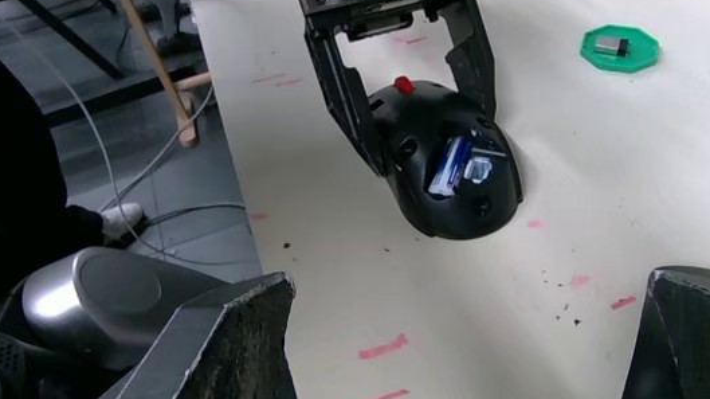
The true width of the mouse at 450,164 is 2.3 in.
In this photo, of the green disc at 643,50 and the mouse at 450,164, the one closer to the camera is the mouse.
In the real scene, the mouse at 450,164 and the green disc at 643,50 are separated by 6.4 in, point to point.
